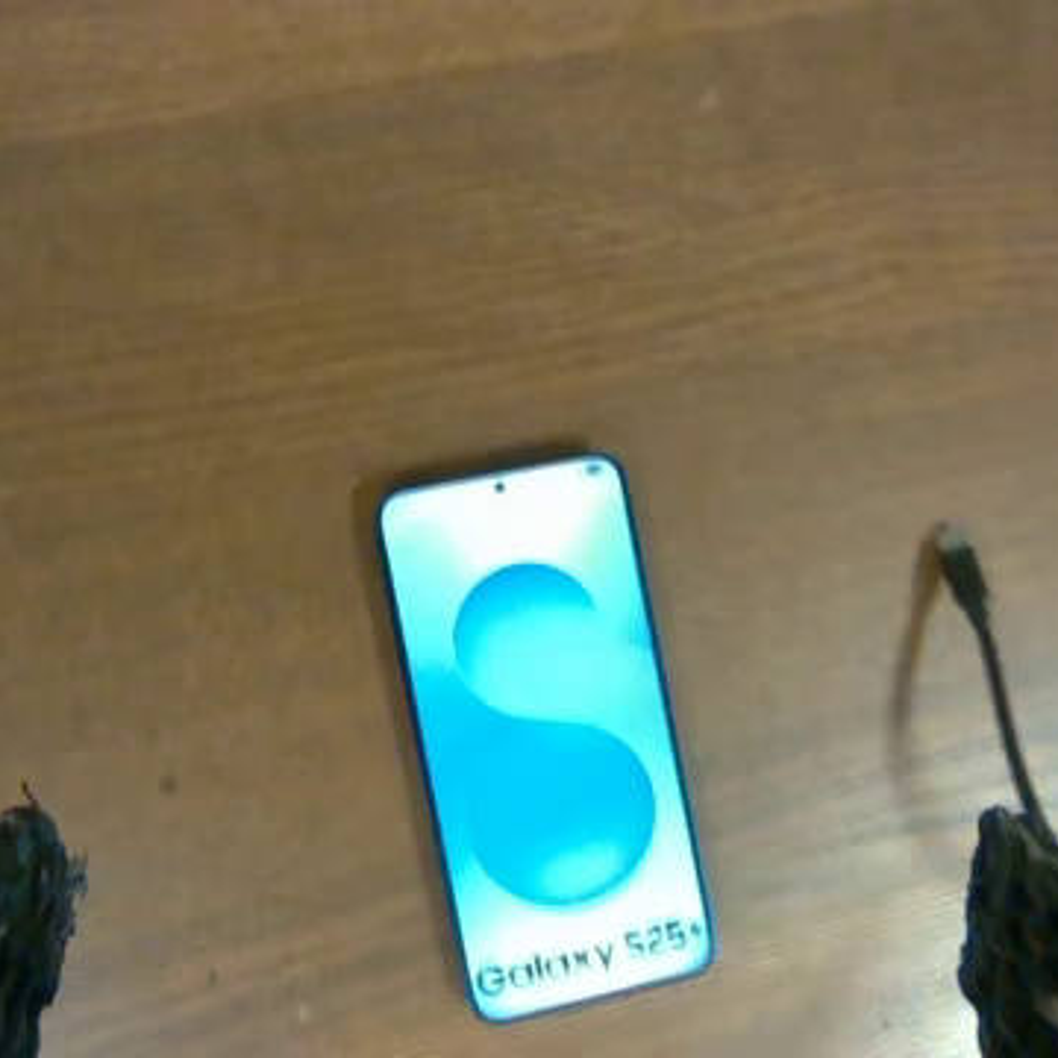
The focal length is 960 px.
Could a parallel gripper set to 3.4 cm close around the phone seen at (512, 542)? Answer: No
